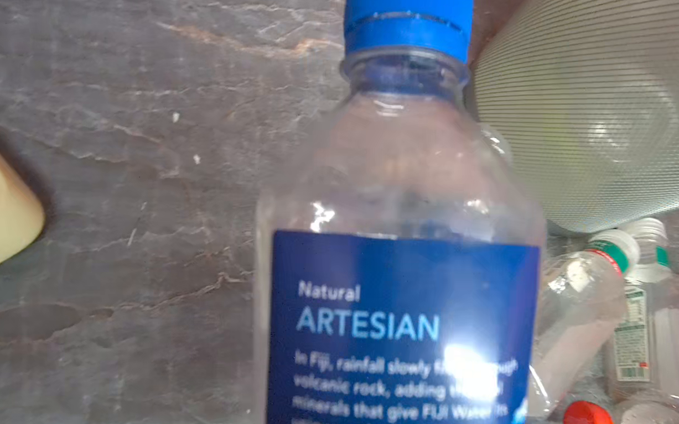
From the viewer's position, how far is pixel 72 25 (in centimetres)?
25.2

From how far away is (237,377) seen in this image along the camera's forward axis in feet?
0.701

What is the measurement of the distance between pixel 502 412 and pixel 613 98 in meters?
0.257

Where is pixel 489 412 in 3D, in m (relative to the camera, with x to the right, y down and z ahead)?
(0.025, 0.031, 0.057)

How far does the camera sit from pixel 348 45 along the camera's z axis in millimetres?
83

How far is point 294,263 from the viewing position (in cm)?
6.1

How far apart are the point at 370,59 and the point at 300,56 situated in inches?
9.60

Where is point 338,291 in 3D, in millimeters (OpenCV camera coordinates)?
(0, 12, 58)

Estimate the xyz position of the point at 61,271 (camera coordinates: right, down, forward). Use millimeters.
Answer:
(-140, 29, 205)

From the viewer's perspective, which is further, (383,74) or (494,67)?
(494,67)

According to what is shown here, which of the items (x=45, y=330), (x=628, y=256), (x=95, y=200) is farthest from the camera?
(x=628, y=256)

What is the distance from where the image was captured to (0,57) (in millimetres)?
232

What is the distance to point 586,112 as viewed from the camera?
0.250 m

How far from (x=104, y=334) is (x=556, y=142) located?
0.316m

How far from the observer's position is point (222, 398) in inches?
8.18

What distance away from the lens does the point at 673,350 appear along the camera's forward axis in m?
0.264

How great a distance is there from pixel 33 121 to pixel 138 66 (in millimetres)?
64

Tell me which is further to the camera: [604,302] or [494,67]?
[494,67]

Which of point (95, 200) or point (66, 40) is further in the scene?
point (66, 40)

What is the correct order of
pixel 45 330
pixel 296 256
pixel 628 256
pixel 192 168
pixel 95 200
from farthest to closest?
pixel 628 256, pixel 192 168, pixel 95 200, pixel 45 330, pixel 296 256

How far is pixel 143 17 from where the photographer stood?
0.884 ft

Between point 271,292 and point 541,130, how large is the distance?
28.5 cm

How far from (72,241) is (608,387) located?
411mm
